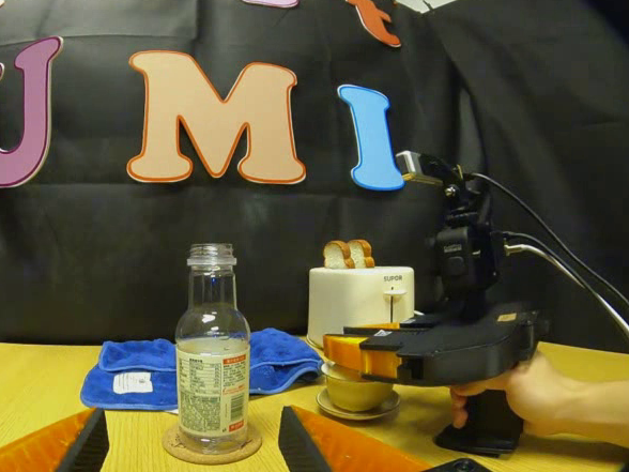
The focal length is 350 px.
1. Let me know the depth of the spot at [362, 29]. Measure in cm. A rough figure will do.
78cm
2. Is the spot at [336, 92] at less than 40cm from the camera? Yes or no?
no
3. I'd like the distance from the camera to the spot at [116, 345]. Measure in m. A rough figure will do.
0.42m
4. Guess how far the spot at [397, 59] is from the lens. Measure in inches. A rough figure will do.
31in
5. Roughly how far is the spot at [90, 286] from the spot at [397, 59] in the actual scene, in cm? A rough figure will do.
95cm
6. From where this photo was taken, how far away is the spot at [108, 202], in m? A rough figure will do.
0.50m
